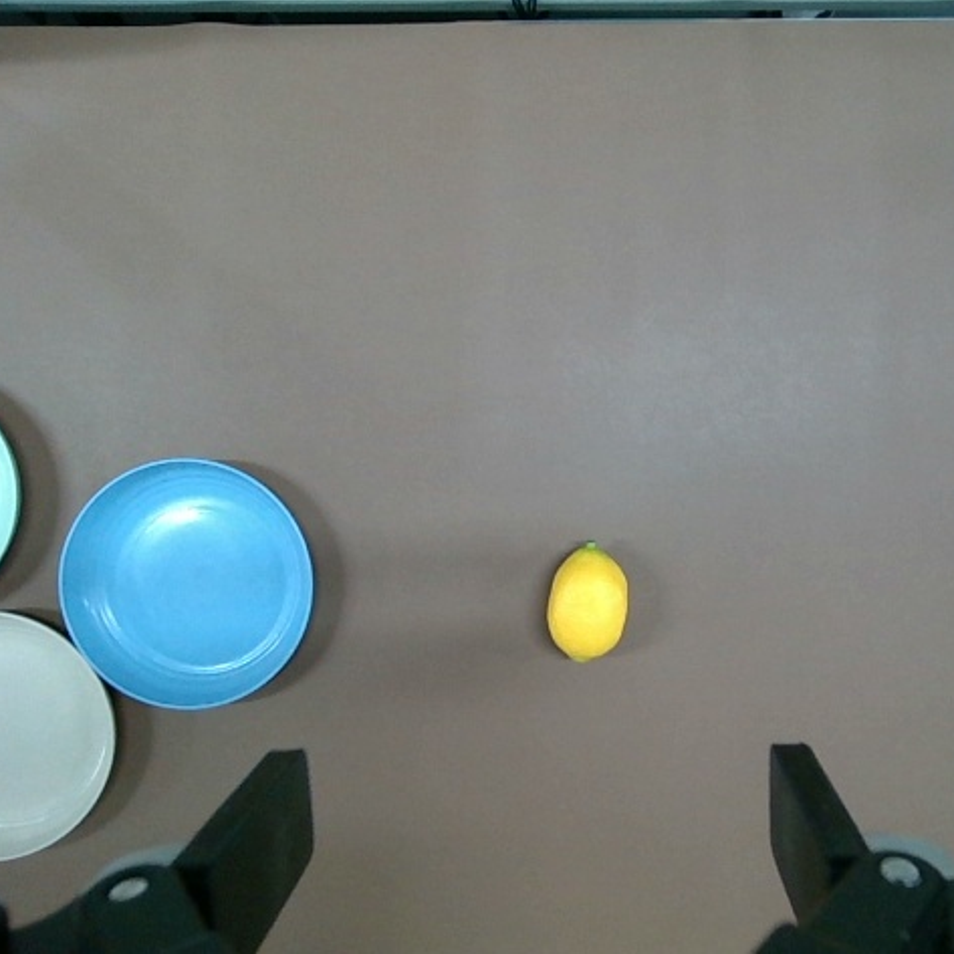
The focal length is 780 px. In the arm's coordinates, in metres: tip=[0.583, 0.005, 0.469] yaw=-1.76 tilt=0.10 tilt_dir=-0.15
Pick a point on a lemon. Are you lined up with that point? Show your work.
Lemon: at (591, 589)
Where the gripper would land: (578, 536)
Gap right in the image ≈ 0.011 m
Gap up in the image ≈ -0.034 m
Image right, in the arm's axes = (cos(yaw), sin(yaw)) = (cos(-1.76), sin(-1.76)) = (-0.188, -0.982)
Image up, in the arm's axes = (-sin(yaw), cos(yaw)) = (0.982, -0.188)
Move = gap right * image right + gap up * image up = 0.011 * (-0.188, -0.982) + (-0.034) * (0.982, -0.188) = (-0.035, -0.004) m
Goal = tip + move = (0.583, 0.005) + (-0.035, -0.004) = (0.548, 0.001) m
Length of the move = sqrt((-0.035)^2 + (-0.004)^2) = 0.035 m
Lined up (within 0.02 m)? 0.035 >= 0.02, so no
